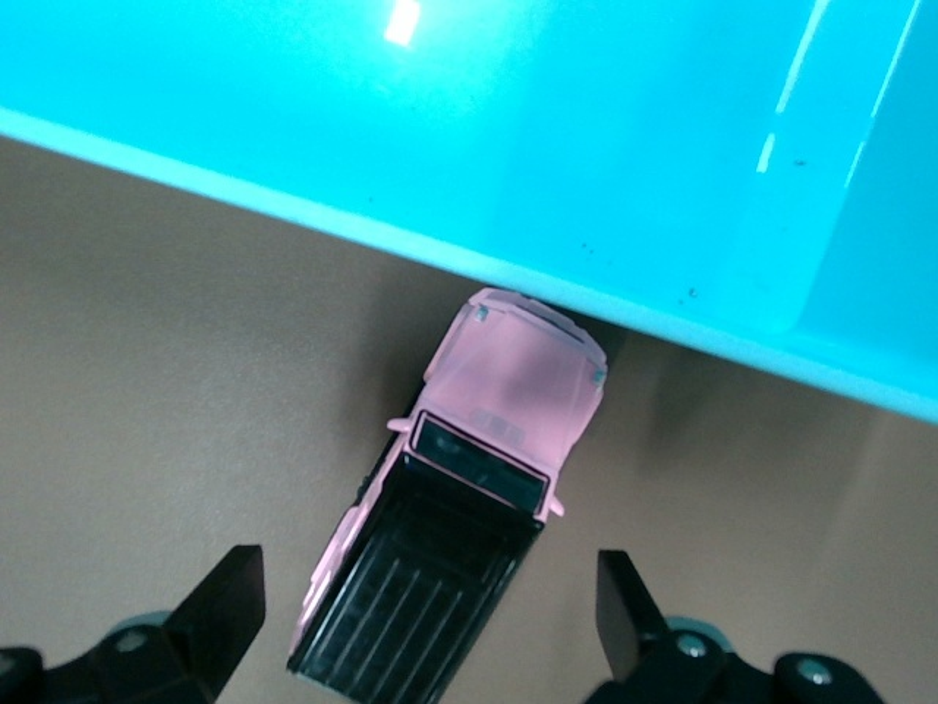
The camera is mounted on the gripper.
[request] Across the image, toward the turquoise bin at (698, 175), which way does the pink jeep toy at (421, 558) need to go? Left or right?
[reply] Right.
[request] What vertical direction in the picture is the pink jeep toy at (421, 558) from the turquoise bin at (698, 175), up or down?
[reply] Down.
